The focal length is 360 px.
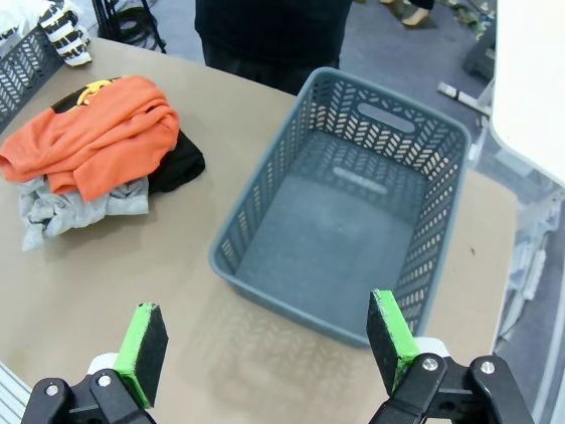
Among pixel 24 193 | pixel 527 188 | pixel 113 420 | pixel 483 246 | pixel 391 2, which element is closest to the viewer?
pixel 113 420

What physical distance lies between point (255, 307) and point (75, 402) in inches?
14.78

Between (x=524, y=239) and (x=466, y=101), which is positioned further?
(x=466, y=101)

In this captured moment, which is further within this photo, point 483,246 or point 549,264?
point 549,264

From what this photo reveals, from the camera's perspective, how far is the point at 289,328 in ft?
1.447

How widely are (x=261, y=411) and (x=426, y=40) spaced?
2.259 meters

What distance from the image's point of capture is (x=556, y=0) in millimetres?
929

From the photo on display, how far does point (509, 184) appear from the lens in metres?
1.583

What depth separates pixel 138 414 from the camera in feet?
0.248

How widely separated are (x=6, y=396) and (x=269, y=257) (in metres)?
0.573

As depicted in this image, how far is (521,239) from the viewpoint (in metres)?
1.389

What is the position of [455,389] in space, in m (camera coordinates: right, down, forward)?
(0.048, 0.049, 0.086)

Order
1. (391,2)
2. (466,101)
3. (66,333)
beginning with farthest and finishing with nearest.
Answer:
(391,2) > (466,101) > (66,333)

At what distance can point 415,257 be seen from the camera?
442mm

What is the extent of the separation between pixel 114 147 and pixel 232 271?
0.696 feet

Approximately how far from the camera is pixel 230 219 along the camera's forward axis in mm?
362

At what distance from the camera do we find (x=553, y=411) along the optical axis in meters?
1.119

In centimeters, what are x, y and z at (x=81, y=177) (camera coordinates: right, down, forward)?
(-23.5, -4.1, 38.3)

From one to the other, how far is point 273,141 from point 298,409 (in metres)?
0.320

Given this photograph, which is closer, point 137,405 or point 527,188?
point 137,405

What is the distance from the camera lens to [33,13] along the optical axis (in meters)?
0.510

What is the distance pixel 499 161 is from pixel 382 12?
4.018ft

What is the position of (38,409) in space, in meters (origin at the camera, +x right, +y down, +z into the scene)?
(-0.064, 0.052, 0.070)
